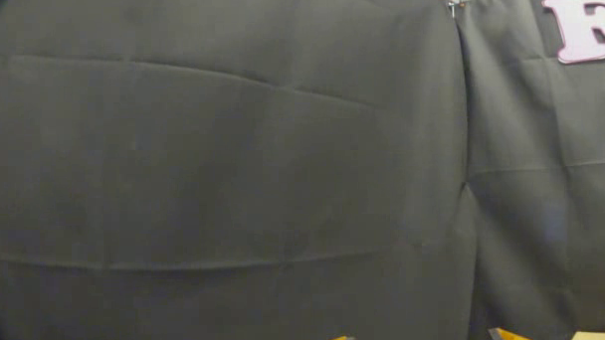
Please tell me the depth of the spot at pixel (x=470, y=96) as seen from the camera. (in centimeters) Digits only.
101.4
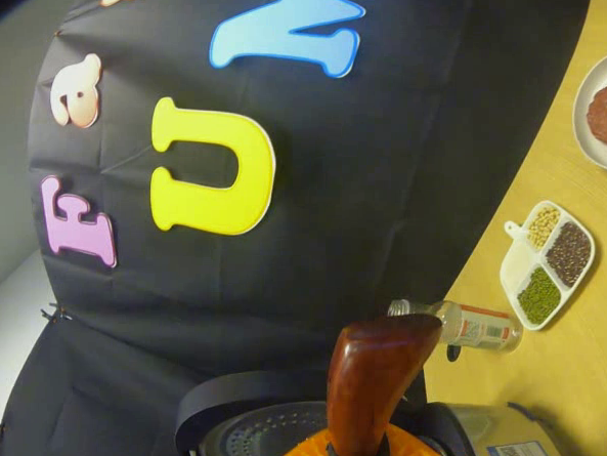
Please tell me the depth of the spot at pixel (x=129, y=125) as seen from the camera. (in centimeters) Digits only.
74.3
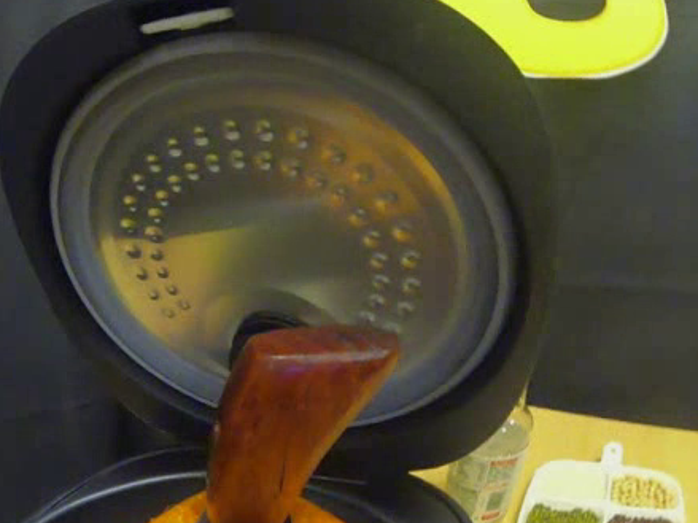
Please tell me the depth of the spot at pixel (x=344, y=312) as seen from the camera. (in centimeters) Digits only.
20.8
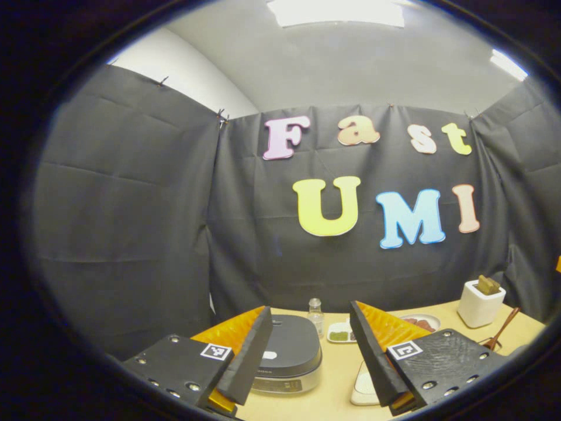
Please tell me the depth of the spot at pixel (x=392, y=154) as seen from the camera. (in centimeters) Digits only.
92.2
